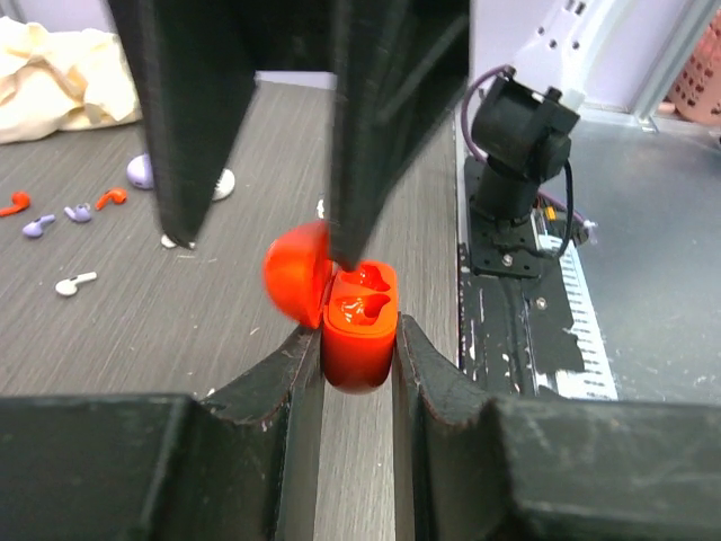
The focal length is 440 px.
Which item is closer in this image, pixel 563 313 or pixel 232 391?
pixel 232 391

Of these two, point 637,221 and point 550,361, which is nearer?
point 550,361

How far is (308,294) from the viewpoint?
0.115 m

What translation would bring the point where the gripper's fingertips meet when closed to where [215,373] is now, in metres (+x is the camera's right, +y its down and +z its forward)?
(-0.113, 0.064, 0.199)

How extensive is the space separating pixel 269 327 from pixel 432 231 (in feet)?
0.672

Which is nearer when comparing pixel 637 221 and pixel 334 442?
pixel 334 442

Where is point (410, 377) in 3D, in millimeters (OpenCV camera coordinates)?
(10, 22, 91)

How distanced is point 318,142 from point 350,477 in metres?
0.418

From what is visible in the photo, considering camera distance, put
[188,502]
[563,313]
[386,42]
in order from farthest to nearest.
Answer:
1. [563,313]
2. [386,42]
3. [188,502]

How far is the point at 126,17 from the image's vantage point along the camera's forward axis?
0.362 feet

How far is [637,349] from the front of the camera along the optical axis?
1.283ft

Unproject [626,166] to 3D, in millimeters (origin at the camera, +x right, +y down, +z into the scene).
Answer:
(362, -144, 594)

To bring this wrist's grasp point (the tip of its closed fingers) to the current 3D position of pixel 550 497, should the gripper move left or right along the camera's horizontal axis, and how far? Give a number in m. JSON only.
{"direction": "right", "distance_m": 0.016}

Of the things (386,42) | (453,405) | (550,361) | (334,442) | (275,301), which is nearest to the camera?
(453,405)

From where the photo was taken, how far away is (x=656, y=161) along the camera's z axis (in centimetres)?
60.8

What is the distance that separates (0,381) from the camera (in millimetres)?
331

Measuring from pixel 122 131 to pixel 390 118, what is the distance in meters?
0.561

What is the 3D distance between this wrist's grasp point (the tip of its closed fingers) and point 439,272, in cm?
30.1

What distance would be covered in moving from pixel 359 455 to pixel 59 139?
1.730 feet

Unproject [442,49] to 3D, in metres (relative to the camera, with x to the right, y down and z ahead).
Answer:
(0.023, -0.062, 0.122)

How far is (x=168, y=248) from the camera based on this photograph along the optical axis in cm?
43.3

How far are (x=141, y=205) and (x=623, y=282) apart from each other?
51.2 centimetres

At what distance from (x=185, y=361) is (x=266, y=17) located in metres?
0.283

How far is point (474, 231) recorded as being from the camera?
1.541 feet

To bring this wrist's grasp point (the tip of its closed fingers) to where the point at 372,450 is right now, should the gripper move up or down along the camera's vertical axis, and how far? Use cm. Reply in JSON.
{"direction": "down", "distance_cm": 11.2}

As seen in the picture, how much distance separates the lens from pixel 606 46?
362 mm

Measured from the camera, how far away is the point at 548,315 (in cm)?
40.8
